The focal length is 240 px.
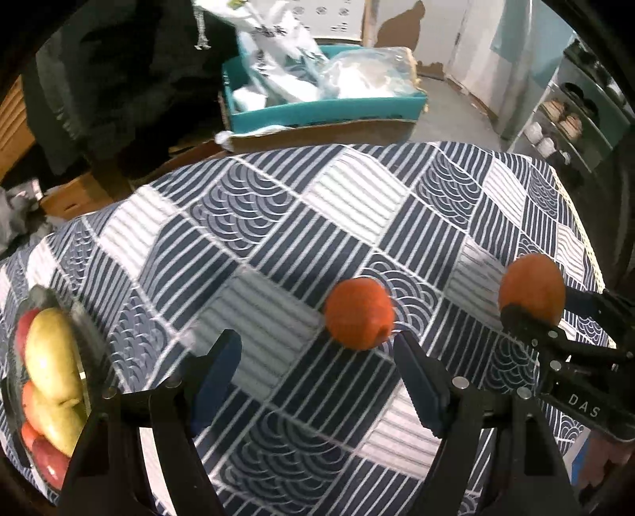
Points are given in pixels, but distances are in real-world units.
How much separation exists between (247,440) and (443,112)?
4.726ft

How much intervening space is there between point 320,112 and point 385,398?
370mm

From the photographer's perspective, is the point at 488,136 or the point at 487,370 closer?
the point at 487,370

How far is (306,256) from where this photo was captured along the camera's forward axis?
18.9 cm

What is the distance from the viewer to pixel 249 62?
290mm

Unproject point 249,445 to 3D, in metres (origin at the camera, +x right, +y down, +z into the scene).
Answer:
(-0.044, 0.119, 0.126)

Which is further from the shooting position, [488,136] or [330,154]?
[488,136]

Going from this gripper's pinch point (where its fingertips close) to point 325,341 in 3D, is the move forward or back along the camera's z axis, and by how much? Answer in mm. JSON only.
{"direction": "forward", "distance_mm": 36}

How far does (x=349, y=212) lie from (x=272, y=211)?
0.065 meters

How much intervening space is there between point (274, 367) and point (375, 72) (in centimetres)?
46.9

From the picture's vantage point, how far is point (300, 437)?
0.446 feet

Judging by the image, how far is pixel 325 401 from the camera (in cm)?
14.9

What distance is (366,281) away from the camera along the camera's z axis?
150mm

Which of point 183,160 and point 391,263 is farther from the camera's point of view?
point 183,160

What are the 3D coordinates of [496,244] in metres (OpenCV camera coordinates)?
(0.197, -0.025, 0.211)

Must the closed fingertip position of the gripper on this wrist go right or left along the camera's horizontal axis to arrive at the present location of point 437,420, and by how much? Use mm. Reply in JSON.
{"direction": "right", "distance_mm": 39}

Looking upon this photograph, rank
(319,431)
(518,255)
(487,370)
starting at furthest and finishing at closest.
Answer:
1. (518,255)
2. (487,370)
3. (319,431)

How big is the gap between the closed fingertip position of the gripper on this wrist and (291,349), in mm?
40

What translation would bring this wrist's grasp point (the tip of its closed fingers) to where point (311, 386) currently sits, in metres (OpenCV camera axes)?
(-0.003, 0.047, 0.022)

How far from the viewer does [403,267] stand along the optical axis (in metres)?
0.195

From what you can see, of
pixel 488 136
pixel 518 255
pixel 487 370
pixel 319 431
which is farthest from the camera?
pixel 488 136

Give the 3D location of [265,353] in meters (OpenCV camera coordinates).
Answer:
(-0.034, 0.059, 0.156)

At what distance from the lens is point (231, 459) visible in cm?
11.7

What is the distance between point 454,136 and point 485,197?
0.947m

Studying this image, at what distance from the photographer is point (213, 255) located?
175 millimetres

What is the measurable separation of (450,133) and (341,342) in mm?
1163

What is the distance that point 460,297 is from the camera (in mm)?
189
